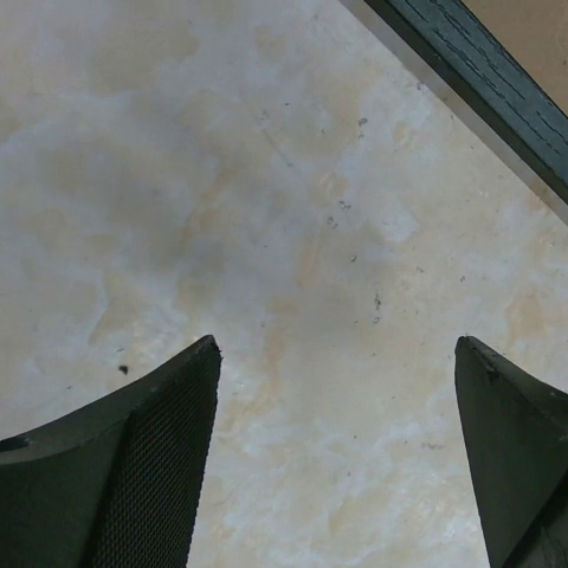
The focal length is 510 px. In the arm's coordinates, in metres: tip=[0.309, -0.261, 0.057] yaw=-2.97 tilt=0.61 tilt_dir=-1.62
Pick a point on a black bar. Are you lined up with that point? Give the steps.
Black bar: at (439, 28)
Spot straight below the gripper: (322, 308)
Gap right in the image ≈ 0.033 m
Gap up in the image ≈ 0.092 m
Image right, in the arm's axes = (cos(yaw), sin(yaw)) = (cos(-2.97), sin(-2.97)) = (-0.985, -0.171)
Image up, in the arm's axes = (-sin(yaw), cos(yaw)) = (0.171, -0.985)
Move = gap right × image right + gap up × image up = 0.033 × (-0.985, -0.171) + 0.092 × (0.171, -0.985) = (-0.017, -0.096) m
Goal = tip + move = (0.309, -0.261) + (-0.017, -0.096) = (0.292, -0.357) m
Length of the move = √((-0.017)² + (-0.096)²) = 0.097 m
Lined up (within 0.02 m)? 0.097 ≥ 0.02, so no
